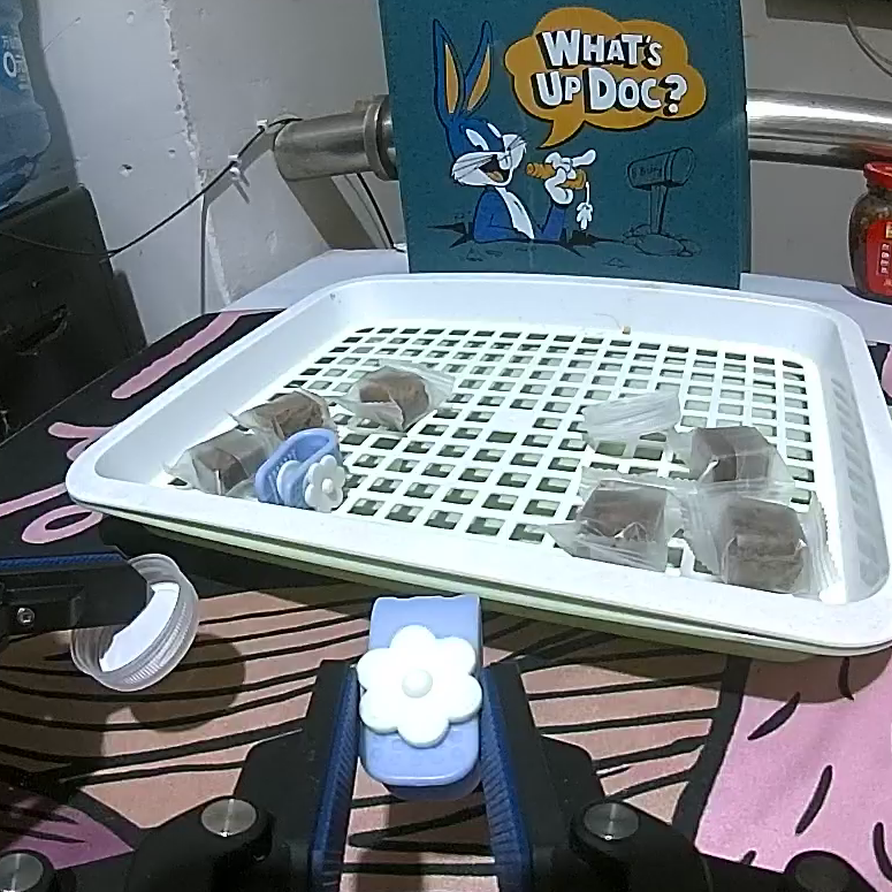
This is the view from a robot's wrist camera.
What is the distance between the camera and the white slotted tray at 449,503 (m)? About 0.263 m.
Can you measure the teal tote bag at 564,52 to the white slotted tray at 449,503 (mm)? My estimate is 366 mm.
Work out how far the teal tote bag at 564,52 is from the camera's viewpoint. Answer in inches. I'd estimate 16.5 in.
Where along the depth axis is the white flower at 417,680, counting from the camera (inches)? I'd say 4.6 in.
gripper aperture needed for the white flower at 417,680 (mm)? Just about 19 mm.
